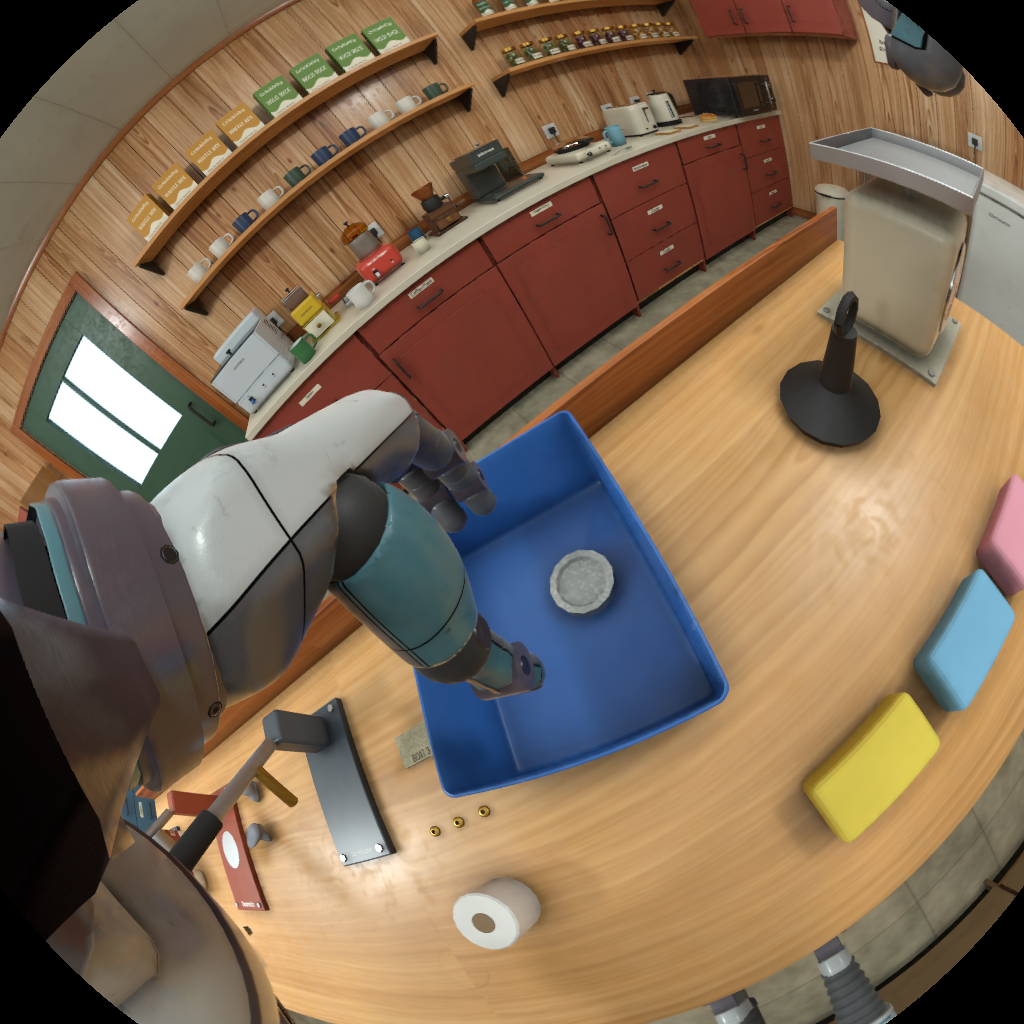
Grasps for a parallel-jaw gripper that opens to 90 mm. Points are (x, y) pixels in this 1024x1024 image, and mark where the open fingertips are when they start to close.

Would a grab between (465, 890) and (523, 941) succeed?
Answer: Yes

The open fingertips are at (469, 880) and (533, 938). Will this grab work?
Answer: Yes

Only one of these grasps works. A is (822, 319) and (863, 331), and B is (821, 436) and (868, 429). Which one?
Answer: A

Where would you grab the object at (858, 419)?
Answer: [[824, 318], [860, 330]]

